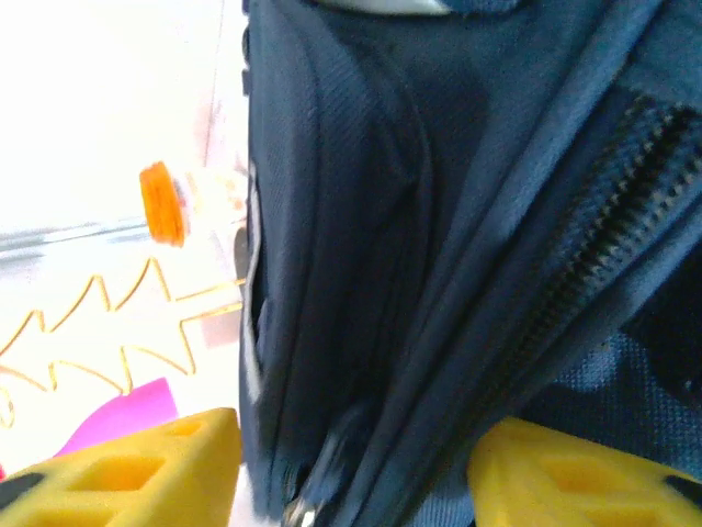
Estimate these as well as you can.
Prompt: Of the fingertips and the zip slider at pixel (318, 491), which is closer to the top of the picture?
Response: the fingertips

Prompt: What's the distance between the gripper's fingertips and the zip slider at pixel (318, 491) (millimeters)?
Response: 14 mm

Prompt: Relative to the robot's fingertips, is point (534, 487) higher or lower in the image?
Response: lower

